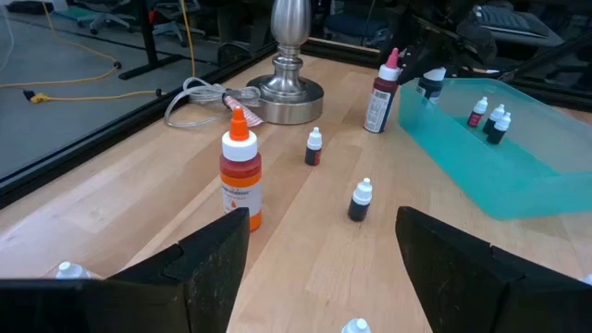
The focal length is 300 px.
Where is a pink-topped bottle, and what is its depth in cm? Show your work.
Pixel: (385, 86)
Edge pixels: (373, 131), (395, 48)
Size in pixels = sqrt((395 - 373)**2 + (131 - 48)**2) = 86 px
Actual size ~ 11.9 cm
Distance from the camera = focal length * actual size / size in pixels = 300 * 11.9 / 86 = 41.5 cm
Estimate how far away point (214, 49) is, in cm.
352.3
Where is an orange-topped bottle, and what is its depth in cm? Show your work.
Pixel: (239, 157)
Edge pixels: (219, 168), (261, 168)
Size in pixels = 261 - 219 = 42 px
Actual size ~ 3.3 cm
Distance from the camera = focal length * actual size / size in pixels = 300 * 3.3 / 42 = 23.6 cm
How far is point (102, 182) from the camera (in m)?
0.322
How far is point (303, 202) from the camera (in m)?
0.325
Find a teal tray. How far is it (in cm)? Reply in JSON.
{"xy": [531, 183], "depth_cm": 28.7}
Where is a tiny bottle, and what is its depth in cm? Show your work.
Pixel: (315, 137)
Edge pixels: (311, 165), (316, 126)
Size in pixels = sqrt((316 - 311)**2 + (165 - 126)**2) = 39 px
Actual size ~ 4.9 cm
Distance from the camera = focal length * actual size / size in pixels = 300 * 4.9 / 39 = 37.7 cm
